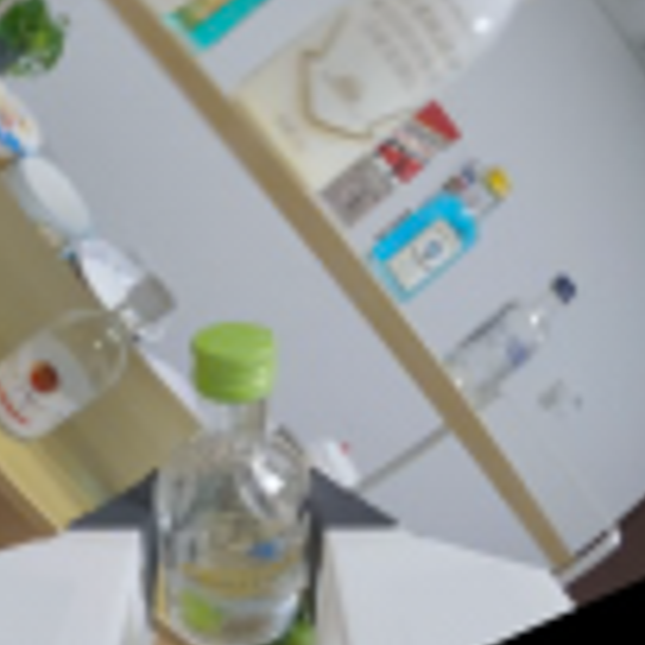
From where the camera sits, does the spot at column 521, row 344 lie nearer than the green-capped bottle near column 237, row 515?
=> No.
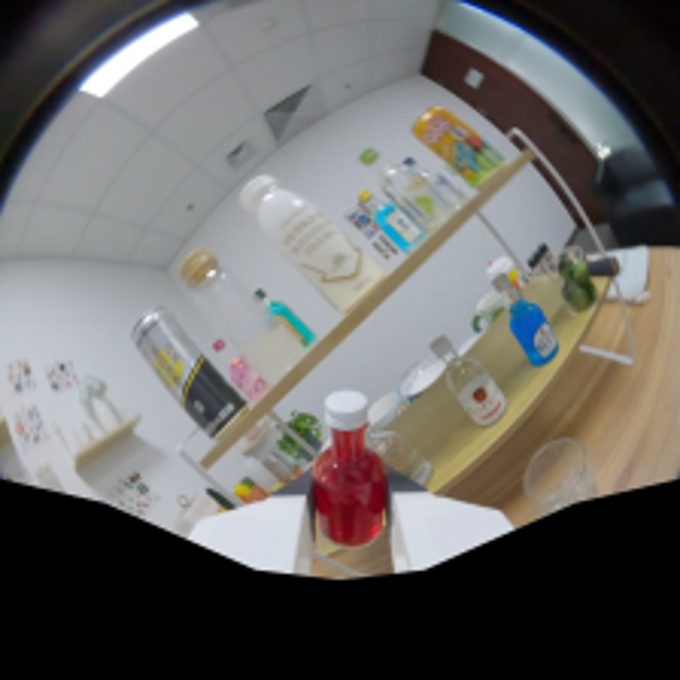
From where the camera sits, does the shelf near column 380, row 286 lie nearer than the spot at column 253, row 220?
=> Yes.
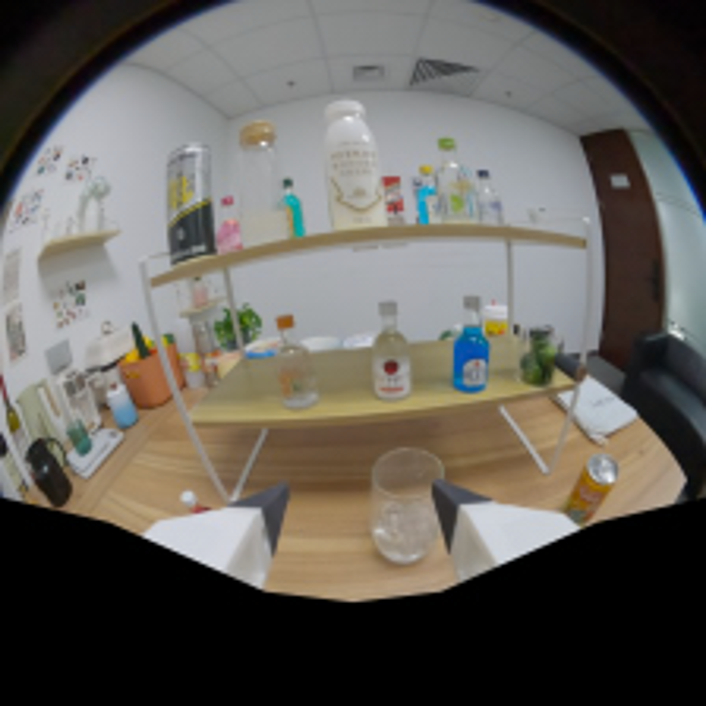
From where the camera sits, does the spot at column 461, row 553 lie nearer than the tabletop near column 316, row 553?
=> Yes.
